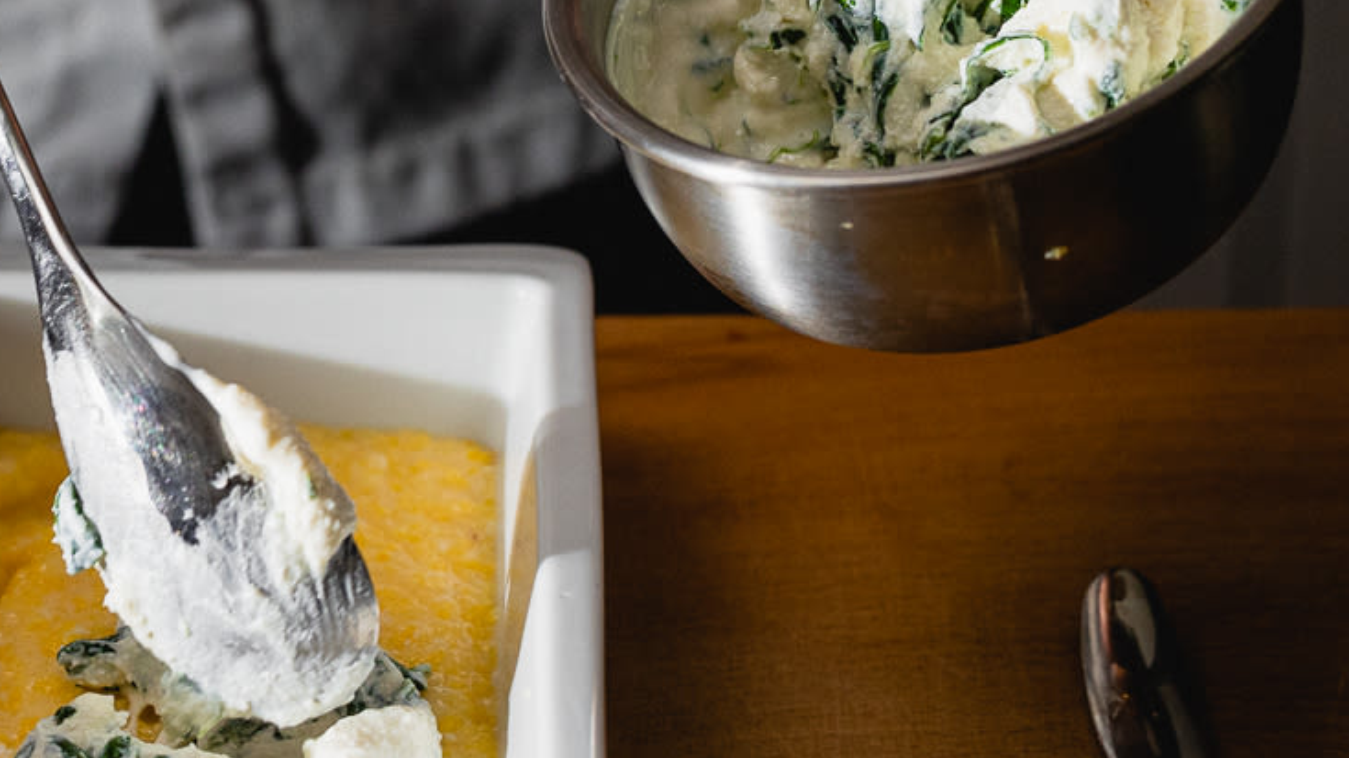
From the viewpoint of this photo, point (1335, 448) is 33.3 inches away.
The stainless steel saucepan @ (986, 202) is at a depth of 26.9 inches.
From where the picture was taken, the metal spoon @ (166, 459) is about 29.2 inches away.
From the lens, point (457, 494) is about 32.0 inches away.
Point (898, 446) is at a depth of 33.4 inches.
Point (367, 718) sits 29.0 inches from the camera.
The stainless steel saucepan @ (986, 202) and the metal spoon @ (166, 459) are 6.4 inches apart.
In the real scene, point (367, 718) and point (898, 446) are separated by 6.7 inches, point to point.
